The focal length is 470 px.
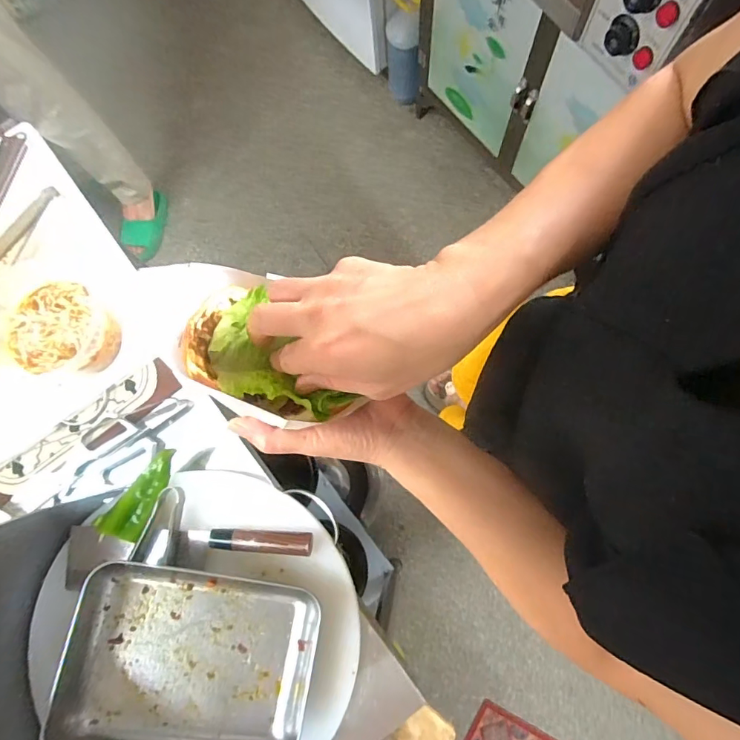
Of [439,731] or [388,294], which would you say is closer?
[388,294]

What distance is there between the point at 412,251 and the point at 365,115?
1.751ft

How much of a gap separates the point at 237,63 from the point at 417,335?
1882 mm

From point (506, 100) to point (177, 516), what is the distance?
125.8 centimetres

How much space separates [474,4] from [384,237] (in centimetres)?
61.3

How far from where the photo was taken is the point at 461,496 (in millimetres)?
325

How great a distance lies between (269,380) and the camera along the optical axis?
0.302m

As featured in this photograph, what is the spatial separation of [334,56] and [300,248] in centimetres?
74.7

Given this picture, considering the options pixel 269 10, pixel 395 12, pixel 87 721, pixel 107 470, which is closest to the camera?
pixel 87 721

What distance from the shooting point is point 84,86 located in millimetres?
1593

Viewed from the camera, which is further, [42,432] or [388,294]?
[42,432]

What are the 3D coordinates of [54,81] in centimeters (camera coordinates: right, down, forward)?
(-73.3, -66.6, 118.5)

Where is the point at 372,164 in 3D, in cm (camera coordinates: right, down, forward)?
(1.4, -66.6, 159.6)

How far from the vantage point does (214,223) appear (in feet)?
5.330

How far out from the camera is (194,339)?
0.296m

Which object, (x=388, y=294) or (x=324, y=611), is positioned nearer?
(x=388, y=294)

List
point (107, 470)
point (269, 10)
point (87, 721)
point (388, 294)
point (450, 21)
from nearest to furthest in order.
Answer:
point (388, 294)
point (87, 721)
point (107, 470)
point (450, 21)
point (269, 10)

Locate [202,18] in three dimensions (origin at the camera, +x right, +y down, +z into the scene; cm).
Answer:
(-57.8, -121.0, 176.0)

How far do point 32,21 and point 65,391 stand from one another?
1678 mm

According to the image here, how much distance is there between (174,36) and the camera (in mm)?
1729

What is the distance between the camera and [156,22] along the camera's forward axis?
172.9cm

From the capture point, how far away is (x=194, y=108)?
1693 mm

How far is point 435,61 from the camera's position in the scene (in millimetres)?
1388
